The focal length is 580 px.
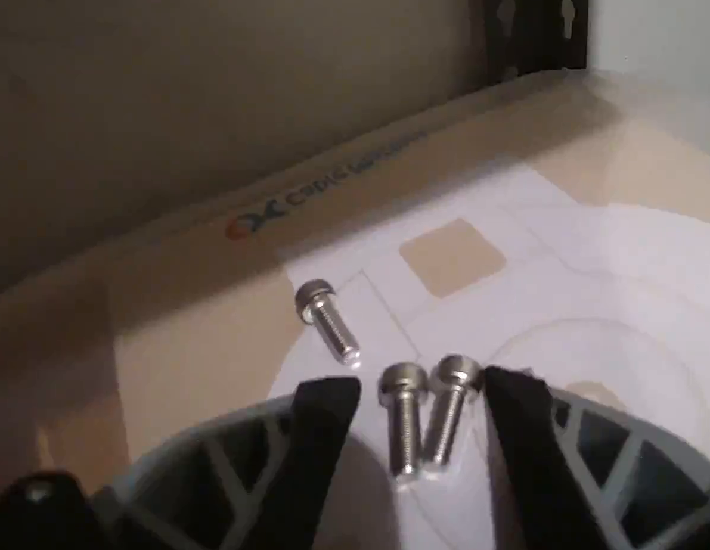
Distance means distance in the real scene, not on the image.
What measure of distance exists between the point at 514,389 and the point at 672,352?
0.127ft

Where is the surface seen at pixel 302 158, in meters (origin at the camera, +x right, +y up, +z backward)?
(-0.028, 0.059, -0.295)

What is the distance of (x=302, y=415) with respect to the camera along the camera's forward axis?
103 millimetres

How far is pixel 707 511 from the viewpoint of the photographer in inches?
2.79

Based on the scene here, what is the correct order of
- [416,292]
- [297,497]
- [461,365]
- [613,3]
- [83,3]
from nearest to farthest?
[297,497]
[461,365]
[416,292]
[83,3]
[613,3]

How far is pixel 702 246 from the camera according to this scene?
135mm

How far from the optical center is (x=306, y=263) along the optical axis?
163 millimetres

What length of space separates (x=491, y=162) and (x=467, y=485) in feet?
0.35

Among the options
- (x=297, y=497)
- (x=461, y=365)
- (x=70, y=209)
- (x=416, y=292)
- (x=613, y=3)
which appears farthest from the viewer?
(x=613, y=3)

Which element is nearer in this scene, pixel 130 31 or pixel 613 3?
pixel 130 31

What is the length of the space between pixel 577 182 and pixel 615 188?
0.01 m

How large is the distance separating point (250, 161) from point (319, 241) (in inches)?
5.17

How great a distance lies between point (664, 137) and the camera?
171mm

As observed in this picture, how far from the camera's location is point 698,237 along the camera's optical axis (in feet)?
0.45

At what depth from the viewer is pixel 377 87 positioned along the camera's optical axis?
0.944 ft

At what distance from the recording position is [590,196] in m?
0.16

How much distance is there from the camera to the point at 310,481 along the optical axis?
0.09m

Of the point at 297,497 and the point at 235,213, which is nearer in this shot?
the point at 297,497

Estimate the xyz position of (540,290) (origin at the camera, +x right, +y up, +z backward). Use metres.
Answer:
(0.045, -0.004, -0.137)

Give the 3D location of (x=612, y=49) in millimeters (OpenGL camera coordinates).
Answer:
(159, 140, -333)

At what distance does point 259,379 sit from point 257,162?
0.17 meters

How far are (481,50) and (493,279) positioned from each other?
199mm

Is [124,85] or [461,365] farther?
[124,85]
